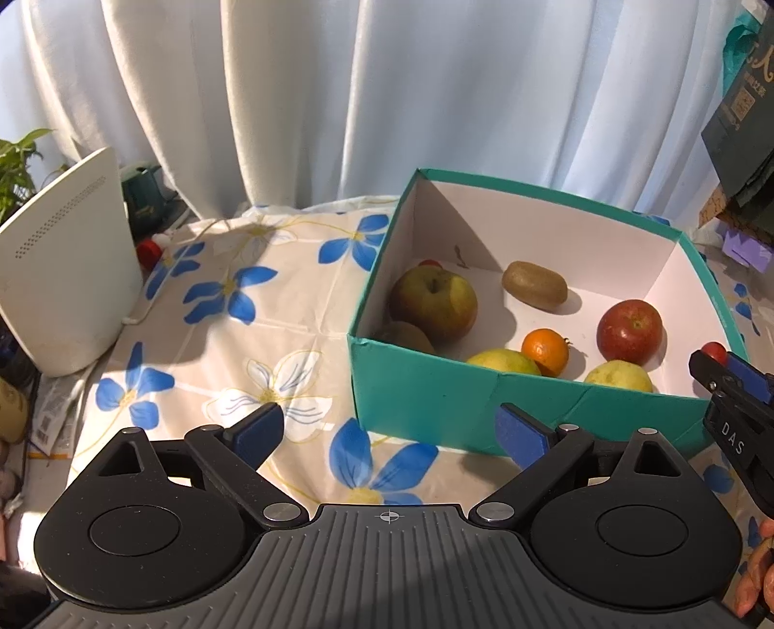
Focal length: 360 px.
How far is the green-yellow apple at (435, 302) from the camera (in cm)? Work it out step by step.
Real size: about 6.6 cm
Opposite edges: (397, 281), (473, 323)
Apparent size = sqrt((473 - 397)^2 + (323 - 281)^2) = 87 px
Distance from the camera = focal length * real size / apparent size = 360 * 6.6 / 87 = 27.3 cm
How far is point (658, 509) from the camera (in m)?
0.050
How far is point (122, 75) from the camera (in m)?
0.256
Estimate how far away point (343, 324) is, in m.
0.320
